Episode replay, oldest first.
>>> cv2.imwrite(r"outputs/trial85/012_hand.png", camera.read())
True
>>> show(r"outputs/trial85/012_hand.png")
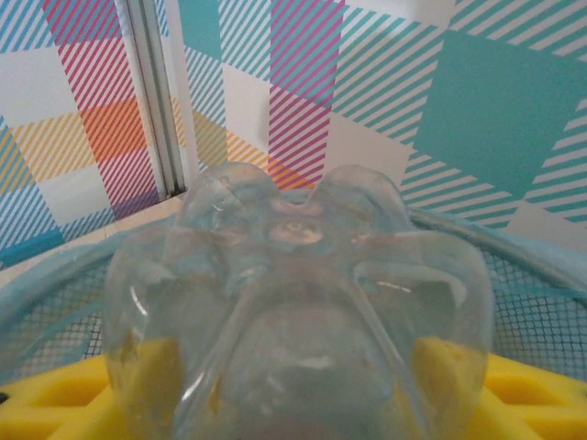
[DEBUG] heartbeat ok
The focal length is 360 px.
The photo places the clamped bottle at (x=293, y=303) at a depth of 70 millimeters.
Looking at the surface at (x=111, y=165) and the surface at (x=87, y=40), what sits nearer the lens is the surface at (x=87, y=40).
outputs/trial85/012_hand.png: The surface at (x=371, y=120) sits 306 millimeters from the camera.
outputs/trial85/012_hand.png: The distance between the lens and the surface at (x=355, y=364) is 62 millimeters.
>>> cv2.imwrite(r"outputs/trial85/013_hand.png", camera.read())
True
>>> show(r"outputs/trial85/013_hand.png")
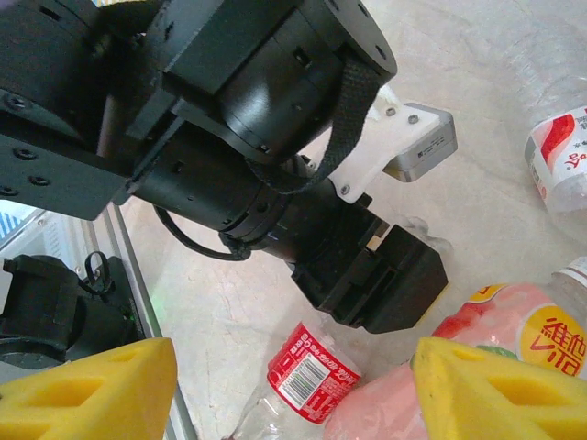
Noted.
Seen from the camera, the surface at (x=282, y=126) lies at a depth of 128 millimeters.
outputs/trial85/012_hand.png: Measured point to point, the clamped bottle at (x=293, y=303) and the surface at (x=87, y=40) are 553 millimeters apart.
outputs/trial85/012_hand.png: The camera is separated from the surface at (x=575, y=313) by 143 millimeters.
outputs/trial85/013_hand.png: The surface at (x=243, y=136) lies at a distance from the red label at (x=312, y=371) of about 178 millimeters.
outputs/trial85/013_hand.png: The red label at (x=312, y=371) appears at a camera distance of 244 millimeters.
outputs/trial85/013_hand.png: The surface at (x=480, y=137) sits 332 millimeters from the camera.
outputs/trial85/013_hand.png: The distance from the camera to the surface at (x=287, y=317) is 335 millimeters.
